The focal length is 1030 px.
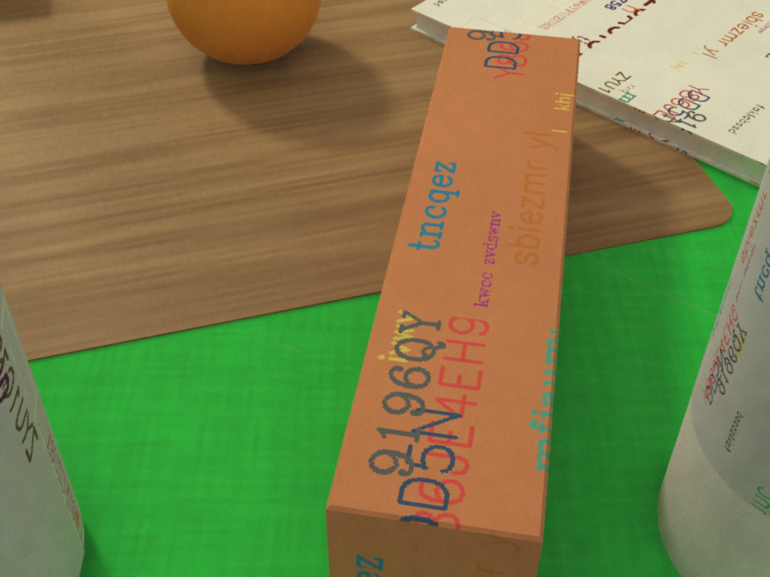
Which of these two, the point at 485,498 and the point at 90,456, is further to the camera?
the point at 90,456

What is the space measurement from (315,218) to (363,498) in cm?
14.2

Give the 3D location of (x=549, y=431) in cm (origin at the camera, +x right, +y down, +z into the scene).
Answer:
(3.6, 3.2, 22.6)

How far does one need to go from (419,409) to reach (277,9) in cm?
19.6

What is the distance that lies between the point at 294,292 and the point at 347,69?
126mm

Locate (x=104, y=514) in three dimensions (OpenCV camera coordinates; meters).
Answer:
(-0.070, 0.056, 0.255)

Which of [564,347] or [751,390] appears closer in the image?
[751,390]

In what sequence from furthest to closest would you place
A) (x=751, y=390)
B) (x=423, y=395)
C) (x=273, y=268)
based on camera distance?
(x=273, y=268), (x=423, y=395), (x=751, y=390)

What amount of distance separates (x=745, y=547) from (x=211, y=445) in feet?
0.439

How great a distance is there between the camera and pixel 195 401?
0.282 m

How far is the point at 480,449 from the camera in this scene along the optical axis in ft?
0.727

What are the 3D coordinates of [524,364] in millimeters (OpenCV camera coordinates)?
(33, 18, 240)

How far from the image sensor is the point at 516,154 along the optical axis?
0.298 m

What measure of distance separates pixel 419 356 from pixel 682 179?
0.155 metres

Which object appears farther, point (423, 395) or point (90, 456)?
point (90, 456)

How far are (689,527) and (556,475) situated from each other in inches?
1.58

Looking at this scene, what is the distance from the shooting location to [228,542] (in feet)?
0.819

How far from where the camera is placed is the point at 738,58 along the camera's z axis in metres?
0.391

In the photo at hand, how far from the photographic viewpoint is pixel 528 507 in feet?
0.693

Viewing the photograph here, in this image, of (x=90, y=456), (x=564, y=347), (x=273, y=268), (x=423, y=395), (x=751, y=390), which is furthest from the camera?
(x=273, y=268)

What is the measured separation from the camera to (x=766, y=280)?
0.185 metres

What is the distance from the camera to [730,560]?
0.225 meters

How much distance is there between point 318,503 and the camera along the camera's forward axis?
0.258 meters
